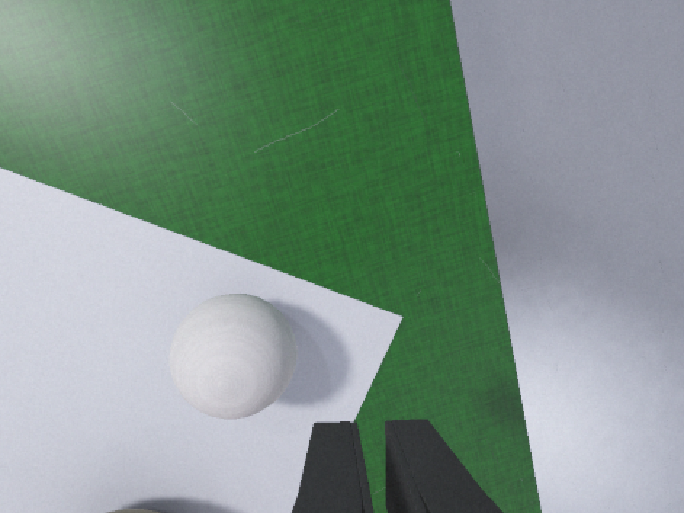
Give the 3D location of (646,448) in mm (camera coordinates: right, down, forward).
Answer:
(996, 643, 1150)

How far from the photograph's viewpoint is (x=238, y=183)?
8.15 inches

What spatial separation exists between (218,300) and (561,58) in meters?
1.036

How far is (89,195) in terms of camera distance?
0.642 feet

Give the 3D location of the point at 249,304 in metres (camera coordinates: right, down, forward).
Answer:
(-0.049, 0.026, 0.176)

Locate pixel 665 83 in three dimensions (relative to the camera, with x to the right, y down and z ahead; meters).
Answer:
(0.788, -0.412, 0.948)

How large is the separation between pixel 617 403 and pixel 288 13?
1396 mm

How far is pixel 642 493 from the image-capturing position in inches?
46.60

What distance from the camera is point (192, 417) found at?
223mm

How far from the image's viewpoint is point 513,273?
97.3 centimetres

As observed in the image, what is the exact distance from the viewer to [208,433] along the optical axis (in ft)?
0.744

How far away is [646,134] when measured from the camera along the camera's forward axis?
96.3 centimetres

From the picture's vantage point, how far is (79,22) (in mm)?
184

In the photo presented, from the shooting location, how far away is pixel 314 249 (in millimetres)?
220
